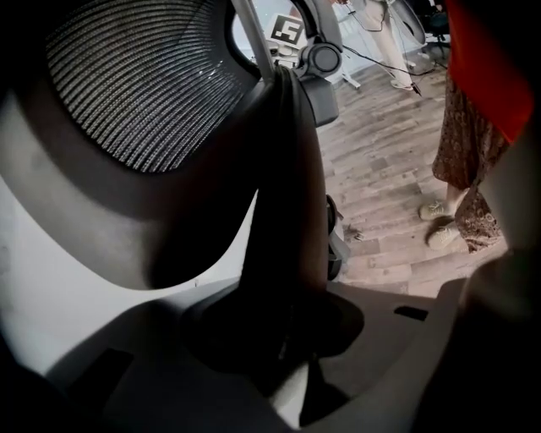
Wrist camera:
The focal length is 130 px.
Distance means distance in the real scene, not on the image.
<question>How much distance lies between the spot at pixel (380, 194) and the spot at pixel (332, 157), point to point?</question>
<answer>572 mm</answer>
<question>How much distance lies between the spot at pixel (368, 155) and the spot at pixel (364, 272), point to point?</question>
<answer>917 mm</answer>
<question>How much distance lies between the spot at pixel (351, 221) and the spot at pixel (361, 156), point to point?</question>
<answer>568 mm</answer>
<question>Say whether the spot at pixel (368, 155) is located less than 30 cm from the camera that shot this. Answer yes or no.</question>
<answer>no</answer>
